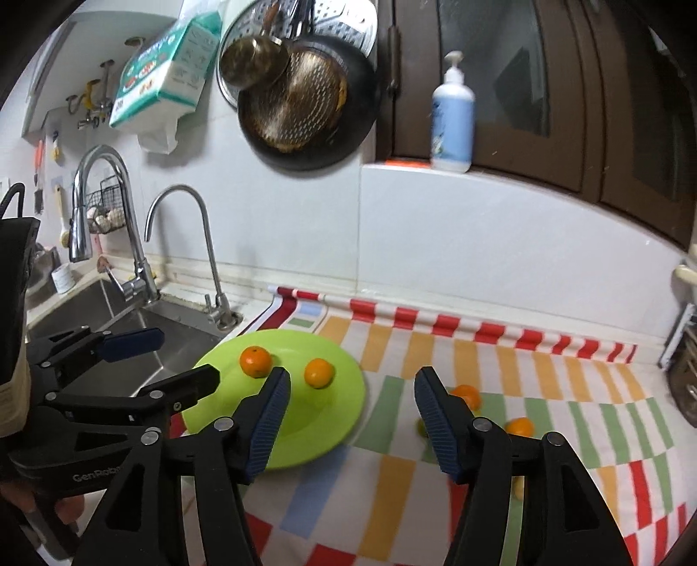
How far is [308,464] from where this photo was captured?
22.5 cm

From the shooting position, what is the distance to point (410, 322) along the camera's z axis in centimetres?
42.3

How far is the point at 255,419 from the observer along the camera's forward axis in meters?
0.079

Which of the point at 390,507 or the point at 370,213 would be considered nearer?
the point at 390,507

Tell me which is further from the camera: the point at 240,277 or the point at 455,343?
the point at 240,277

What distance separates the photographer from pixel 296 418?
0.270m

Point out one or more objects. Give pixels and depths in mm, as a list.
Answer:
- lime-green plate (305, 418): 271 mm

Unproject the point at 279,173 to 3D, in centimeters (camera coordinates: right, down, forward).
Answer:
(-11.8, -20.5, 39.0)

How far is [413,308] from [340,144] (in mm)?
266

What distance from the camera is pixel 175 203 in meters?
0.485

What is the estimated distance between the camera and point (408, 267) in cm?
40.6

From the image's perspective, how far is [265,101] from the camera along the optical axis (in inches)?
11.48

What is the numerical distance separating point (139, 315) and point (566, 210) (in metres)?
0.869

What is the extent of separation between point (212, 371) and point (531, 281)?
1.388ft

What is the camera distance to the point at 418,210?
1.178 ft

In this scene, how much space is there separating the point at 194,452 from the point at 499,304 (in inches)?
17.01

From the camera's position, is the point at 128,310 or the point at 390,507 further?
the point at 128,310

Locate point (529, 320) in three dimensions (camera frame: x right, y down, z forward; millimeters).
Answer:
(290, 34, 371)
